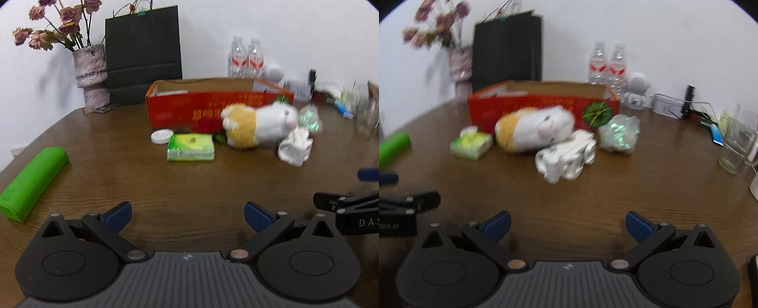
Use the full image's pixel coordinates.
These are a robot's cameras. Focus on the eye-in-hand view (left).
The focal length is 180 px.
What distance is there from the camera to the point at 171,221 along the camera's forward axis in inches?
6.59

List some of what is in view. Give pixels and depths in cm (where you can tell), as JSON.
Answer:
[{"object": "white round lid", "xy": [161, 136], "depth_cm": 30.2}, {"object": "white toy", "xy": [272, 122], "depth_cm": 22.5}, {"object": "black paper bag", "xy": [143, 54], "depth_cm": 48.2}, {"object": "open red cardboard box", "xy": [189, 106], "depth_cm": 33.1}, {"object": "green case", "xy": [31, 185]}, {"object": "white-and-yellow plush toy", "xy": [255, 125], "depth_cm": 23.4}]

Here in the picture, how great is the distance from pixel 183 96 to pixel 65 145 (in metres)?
0.284

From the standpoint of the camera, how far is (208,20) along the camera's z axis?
1.670 feet

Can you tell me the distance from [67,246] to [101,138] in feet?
1.074

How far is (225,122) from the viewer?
0.845ft

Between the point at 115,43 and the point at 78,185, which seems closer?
the point at 78,185

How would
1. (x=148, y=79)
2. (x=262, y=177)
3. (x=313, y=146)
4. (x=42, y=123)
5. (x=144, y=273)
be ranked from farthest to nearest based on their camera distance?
(x=42, y=123), (x=148, y=79), (x=313, y=146), (x=262, y=177), (x=144, y=273)

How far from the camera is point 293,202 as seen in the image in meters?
0.174

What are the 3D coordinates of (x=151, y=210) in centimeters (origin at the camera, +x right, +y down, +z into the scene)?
(-4.1, 5.4, 18.0)

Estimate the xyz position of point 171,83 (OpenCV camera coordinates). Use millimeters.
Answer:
(-58, -234, 508)

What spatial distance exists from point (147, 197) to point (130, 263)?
144mm

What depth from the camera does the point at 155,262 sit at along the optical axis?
0.054 m

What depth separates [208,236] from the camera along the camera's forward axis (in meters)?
0.151

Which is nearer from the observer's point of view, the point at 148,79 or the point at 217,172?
the point at 217,172

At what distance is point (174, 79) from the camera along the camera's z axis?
1.739ft

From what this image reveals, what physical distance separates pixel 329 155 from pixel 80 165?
0.439m

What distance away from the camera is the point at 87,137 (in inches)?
13.81
